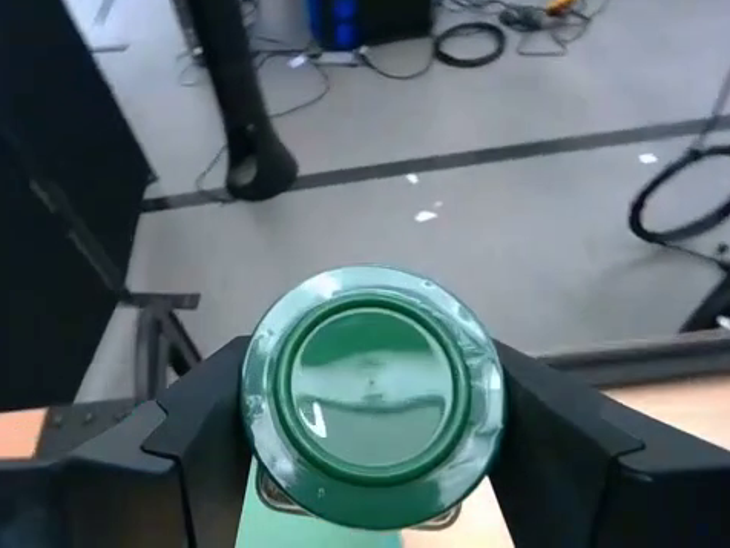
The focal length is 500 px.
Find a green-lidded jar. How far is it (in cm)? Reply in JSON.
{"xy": [373, 381], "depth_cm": 7.7}
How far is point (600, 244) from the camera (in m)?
1.349
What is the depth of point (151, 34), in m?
2.488
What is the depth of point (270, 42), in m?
2.268
